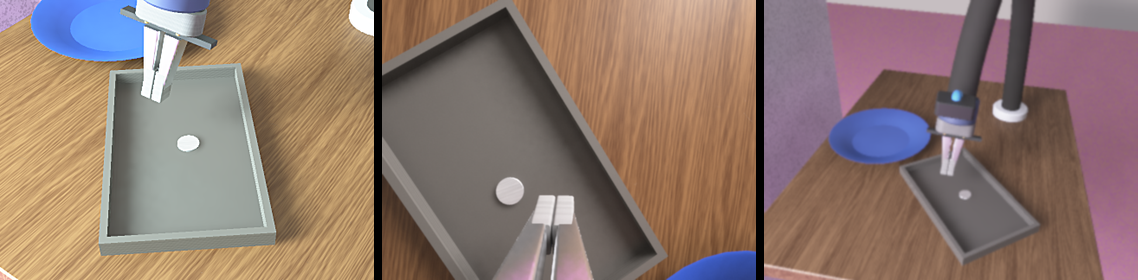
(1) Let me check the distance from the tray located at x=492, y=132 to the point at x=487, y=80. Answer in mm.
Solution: 45 mm.
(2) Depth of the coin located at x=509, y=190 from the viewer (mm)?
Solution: 197 mm.
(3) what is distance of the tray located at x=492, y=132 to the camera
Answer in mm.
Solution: 197 mm.
